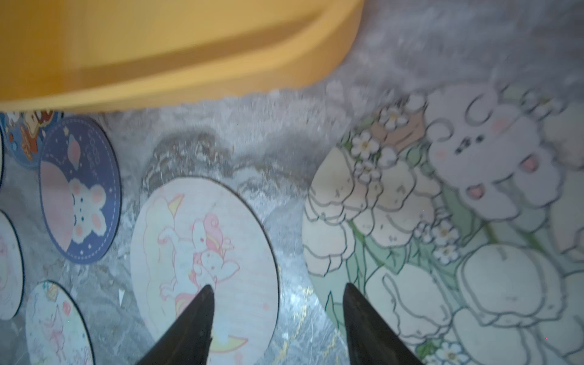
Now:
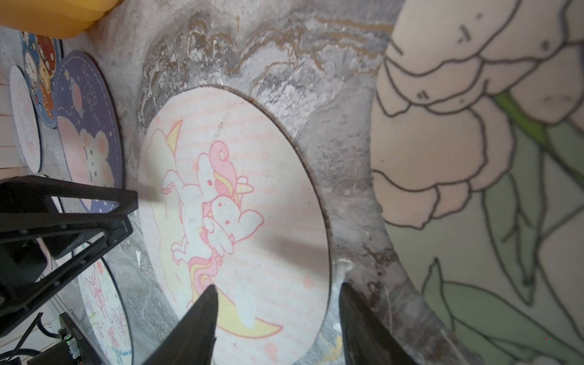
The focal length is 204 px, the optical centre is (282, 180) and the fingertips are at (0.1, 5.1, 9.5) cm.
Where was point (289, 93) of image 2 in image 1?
[261, 196]
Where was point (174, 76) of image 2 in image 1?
[182, 164]
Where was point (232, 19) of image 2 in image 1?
[229, 146]
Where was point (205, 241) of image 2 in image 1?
[193, 281]
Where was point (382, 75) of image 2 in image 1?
[307, 200]
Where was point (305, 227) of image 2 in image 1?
[265, 273]
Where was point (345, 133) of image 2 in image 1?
[290, 223]
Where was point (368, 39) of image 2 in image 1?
[301, 182]
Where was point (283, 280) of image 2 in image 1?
[250, 306]
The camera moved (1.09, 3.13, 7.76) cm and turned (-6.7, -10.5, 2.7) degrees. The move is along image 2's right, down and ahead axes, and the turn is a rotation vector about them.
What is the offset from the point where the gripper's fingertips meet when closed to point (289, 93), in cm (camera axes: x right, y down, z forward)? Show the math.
Same point in image 1: (261, 196)
Lens distortion: small, but non-square pixels can throw off triangulation
Depth by eye ≈ 9.8 cm
Right of the camera ≈ 0.4 cm
Down from the camera ≈ -3.9 cm
From the fingertips = (right, down, depth) - fingertips = (0.4, -3.9, 9.8) - (0.1, 5.1, 9.5) = (0.3, -9.0, 0.3) cm
Between the fingers? no
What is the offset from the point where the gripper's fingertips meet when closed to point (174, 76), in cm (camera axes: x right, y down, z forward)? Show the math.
Same point in image 1: (182, 164)
Lens distortion: small
Corrected for the turn = (182, 164) rotated by (6.7, 10.5, -2.7) degrees = (223, 145)
Shift in y = 145 - 76 = 69 px
Pixels from centre = 145 - 180 = -35 px
Depth = (focal length · move down - pixels from centre · move ahead) / shift = (204 · 3.13 - (-35) · 7.76) / 69 = (638.52 - (-271.6)) / 69 = 910.12 / 69 = 13.2 cm
Right of the camera ≈ -7.0 cm
Down from the camera ≈ -6.3 cm
From the fingertips = (right, down, depth) - fingertips = (-7.0, -6.3, 13.2) - (0.1, 5.1, 9.5) = (-7.1, -11.4, 3.7) cm
Between the fingers? no
